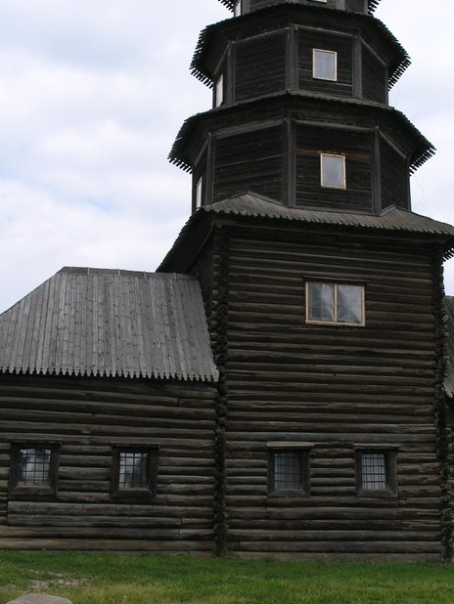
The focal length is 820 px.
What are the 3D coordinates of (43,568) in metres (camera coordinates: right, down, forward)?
(-3.55, 5.17, 16.14)

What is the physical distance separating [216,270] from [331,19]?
8741mm

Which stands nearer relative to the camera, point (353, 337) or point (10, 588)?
point (10, 588)

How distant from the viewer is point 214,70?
26.1 m

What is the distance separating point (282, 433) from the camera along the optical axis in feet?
66.1

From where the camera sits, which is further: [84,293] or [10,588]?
[84,293]

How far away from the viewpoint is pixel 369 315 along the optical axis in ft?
70.1

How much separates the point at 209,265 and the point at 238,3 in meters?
9.54

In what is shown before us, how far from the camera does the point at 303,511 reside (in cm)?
1987

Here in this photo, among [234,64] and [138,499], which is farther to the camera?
[234,64]

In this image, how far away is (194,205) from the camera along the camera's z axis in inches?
1009

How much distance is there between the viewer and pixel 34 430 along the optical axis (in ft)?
63.1

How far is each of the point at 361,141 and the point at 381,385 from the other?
699 cm

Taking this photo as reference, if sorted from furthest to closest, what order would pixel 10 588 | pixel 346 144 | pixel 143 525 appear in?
pixel 346 144 > pixel 143 525 > pixel 10 588

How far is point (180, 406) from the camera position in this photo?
2001cm

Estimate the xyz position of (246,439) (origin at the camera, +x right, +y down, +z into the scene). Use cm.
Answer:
(47, 334, 2001)

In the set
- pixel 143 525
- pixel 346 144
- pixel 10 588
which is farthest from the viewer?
pixel 346 144

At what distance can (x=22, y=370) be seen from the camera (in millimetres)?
19117

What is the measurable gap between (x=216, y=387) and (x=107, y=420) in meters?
2.75

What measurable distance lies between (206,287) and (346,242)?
394 centimetres

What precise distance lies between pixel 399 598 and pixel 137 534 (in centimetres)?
734

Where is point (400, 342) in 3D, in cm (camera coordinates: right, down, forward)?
(455, 106, 2134)

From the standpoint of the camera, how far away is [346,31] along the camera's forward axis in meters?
24.1
